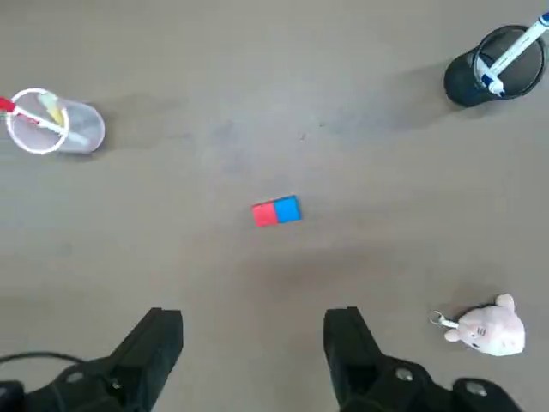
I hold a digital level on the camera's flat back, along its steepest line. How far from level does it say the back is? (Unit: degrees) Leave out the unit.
8
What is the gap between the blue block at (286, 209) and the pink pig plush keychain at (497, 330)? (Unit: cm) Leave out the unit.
28.5
